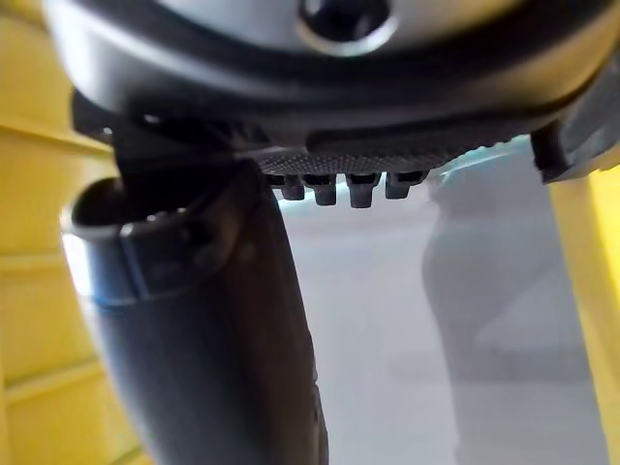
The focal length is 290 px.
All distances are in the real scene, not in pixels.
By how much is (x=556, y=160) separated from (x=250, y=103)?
9.7cm

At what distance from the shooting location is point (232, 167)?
0.197ft

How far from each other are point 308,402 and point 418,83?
0.077 metres

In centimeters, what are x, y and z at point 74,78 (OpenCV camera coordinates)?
(-4.6, -3.1, 5.5)

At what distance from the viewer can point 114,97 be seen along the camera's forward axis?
0.057 m

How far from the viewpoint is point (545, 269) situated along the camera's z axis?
0.173m

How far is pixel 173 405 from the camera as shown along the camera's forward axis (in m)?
0.060

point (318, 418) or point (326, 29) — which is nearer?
point (326, 29)

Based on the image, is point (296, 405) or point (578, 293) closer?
point (296, 405)

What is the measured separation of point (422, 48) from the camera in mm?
50

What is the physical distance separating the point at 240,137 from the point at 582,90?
0.072 meters

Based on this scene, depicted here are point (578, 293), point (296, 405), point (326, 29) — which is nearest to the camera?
point (326, 29)

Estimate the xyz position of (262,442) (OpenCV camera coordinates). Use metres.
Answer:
(-0.012, 0.046, 0.067)

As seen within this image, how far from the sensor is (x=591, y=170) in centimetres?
9.6

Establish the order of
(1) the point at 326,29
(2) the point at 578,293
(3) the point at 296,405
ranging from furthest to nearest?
(2) the point at 578,293
(3) the point at 296,405
(1) the point at 326,29

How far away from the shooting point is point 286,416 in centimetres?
6.9

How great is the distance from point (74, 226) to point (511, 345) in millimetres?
221

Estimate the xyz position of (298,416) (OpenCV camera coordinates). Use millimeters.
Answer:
(-4, 43, 73)

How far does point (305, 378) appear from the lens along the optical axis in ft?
0.243

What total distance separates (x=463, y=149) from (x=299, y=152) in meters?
0.040

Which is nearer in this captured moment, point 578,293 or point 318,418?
point 318,418

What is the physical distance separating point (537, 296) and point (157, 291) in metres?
0.206

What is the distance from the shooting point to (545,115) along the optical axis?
61mm
